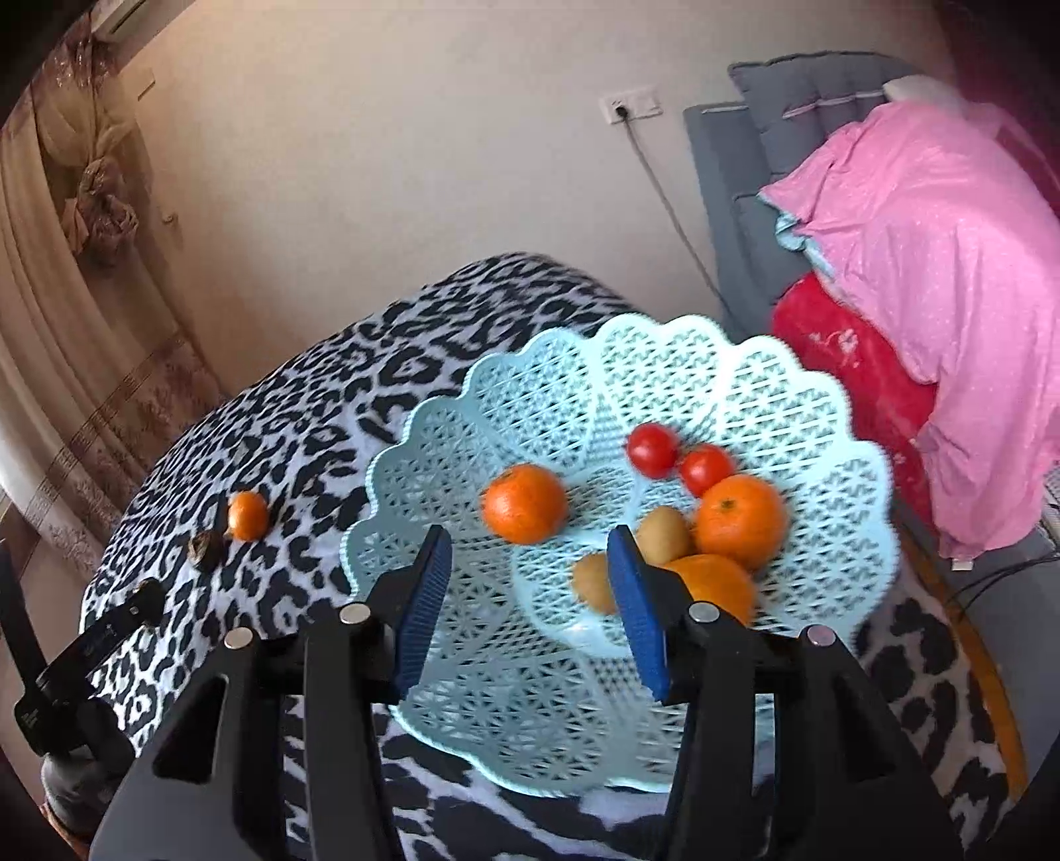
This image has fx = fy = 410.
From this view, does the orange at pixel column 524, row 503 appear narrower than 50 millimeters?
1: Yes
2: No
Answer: 1
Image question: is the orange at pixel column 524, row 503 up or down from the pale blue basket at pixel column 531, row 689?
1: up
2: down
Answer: 1
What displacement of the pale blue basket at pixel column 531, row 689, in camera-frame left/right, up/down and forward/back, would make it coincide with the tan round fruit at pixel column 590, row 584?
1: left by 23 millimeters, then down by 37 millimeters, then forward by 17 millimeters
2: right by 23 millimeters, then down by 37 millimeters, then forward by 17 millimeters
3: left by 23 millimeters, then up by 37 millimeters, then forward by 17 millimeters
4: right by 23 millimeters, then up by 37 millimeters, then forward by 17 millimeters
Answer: 4
